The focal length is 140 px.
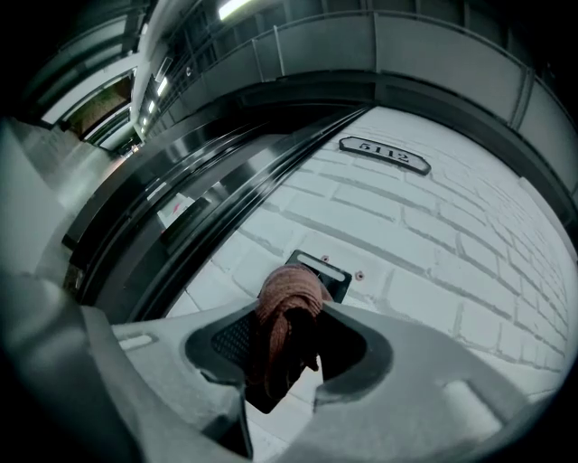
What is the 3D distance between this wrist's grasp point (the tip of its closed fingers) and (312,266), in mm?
50

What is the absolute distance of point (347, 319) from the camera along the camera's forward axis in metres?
0.07

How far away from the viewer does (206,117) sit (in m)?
1.53

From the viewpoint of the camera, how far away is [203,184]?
74.0cm

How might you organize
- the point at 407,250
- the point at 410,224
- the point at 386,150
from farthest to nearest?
the point at 386,150 > the point at 410,224 > the point at 407,250

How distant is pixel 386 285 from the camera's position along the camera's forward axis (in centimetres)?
13.9

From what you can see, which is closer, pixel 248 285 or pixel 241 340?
pixel 241 340

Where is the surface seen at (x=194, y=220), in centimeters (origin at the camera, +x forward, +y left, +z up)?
(19.3, 15.5, 1.7)

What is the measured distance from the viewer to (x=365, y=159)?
0.991 feet

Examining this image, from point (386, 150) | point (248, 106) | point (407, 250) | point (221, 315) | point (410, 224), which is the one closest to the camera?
point (221, 315)

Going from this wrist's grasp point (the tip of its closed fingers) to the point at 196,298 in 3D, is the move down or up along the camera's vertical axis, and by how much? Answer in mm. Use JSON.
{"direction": "down", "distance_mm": 45}

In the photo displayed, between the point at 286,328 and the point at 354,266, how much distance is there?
0.392 feet

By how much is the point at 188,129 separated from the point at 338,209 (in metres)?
2.41

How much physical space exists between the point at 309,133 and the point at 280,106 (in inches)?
46.29

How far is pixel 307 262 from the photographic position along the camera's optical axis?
147 mm

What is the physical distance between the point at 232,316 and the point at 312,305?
0.166 feet

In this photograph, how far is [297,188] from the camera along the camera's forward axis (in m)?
0.26

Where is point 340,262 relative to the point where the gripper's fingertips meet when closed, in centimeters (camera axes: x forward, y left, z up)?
(6.1, -7.2, 1.2)

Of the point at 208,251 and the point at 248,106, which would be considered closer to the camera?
the point at 208,251

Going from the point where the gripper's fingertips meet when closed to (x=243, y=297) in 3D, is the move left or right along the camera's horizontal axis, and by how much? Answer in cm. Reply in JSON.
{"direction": "left", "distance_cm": 5.3}

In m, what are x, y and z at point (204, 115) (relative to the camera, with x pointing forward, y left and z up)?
(1.504, 1.320, 1.769)

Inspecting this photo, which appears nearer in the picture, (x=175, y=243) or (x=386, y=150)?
(x=175, y=243)

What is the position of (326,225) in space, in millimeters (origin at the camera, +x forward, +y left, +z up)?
(203, -54, 8)

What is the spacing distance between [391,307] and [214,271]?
23.8 centimetres

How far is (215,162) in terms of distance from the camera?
90.3 centimetres

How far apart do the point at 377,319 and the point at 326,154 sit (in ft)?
1.25

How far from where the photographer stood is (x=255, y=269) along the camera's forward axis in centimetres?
17.8
